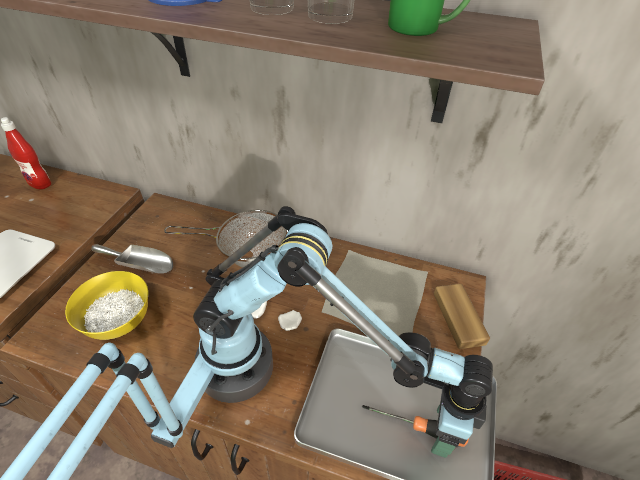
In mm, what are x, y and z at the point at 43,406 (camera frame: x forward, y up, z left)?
(1304, -514, 853)

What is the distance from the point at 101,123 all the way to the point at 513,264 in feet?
3.827

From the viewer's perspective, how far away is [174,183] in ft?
4.112

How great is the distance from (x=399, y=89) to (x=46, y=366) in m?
0.931

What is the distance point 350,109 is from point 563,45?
400 mm

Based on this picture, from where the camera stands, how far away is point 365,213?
3.594ft

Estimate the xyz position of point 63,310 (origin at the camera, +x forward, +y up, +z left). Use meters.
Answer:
(0.991, -0.165, 0.601)

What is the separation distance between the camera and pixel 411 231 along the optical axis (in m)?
1.087

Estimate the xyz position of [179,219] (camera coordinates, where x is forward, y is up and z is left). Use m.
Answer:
(1.223, 0.059, 0.407)

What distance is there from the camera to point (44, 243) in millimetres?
1116

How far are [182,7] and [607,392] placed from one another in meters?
1.488

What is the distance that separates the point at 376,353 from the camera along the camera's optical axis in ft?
3.057

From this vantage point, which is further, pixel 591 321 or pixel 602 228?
pixel 591 321

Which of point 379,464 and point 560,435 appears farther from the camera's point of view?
point 560,435

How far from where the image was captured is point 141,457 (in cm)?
135.3

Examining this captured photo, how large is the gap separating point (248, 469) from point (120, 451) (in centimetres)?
61.5

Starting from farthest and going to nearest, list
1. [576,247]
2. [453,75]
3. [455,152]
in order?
[576,247] > [455,152] > [453,75]

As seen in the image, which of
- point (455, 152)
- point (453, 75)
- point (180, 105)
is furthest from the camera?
point (180, 105)

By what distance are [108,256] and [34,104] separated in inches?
20.36

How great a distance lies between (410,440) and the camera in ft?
2.635

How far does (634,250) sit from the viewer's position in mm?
922

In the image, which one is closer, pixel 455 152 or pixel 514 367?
pixel 455 152

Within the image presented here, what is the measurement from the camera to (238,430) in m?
0.810
